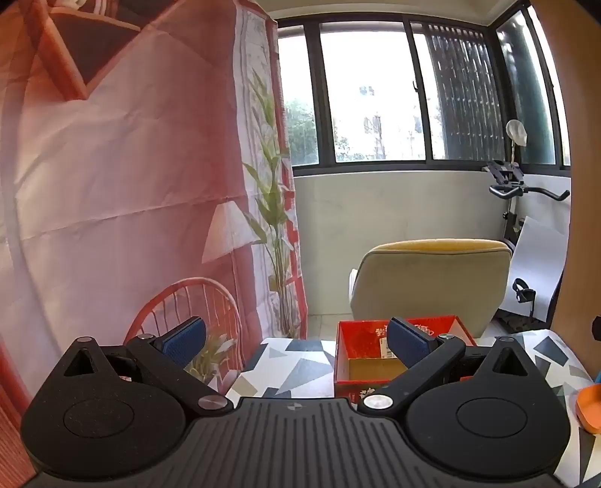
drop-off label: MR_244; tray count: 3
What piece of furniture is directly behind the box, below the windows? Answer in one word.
Chair
Checking: how far is the printed red backdrop at (113, 187) from my camera right now? Use m. Format: JSON
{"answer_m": 0.36}
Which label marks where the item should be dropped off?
MR_244
Are the camera and point (354, 199) more than 1 m apart? Format: JSON
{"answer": true}
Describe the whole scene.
A black two-fingered gripper with blue pads faces a table covered in a geometric-patterned cloth, with an open red box on it. A pinkish-red printed curtain showing a lamp, a chair and a plant hangs on the left. Behind the table are a pale chair, an exercise machine and dark-framed windows.
What distance separates point (137, 314) from the camera? Use m. Format: JSON
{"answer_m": 0.40}
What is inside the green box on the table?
The box is red, not green.
